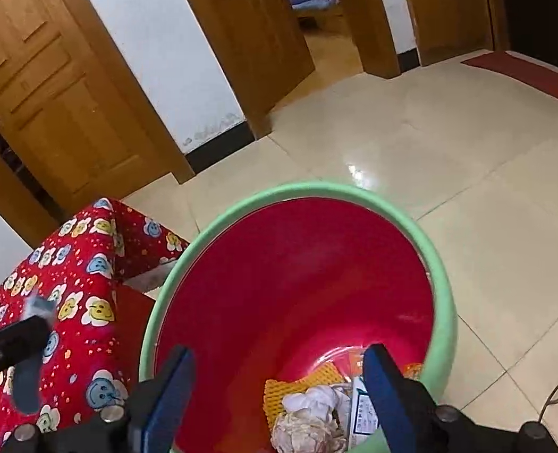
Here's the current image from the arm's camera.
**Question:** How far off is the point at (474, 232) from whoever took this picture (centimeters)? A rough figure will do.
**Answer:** 81 centimeters

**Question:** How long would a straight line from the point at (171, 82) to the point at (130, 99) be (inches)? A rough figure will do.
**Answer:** 8 inches

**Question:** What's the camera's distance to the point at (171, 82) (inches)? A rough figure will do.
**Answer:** 52 inches

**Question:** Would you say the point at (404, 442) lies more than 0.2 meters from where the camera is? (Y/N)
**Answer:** N

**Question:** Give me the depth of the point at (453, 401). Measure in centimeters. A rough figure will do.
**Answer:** 53 centimeters

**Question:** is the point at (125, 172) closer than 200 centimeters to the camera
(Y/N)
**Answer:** Y

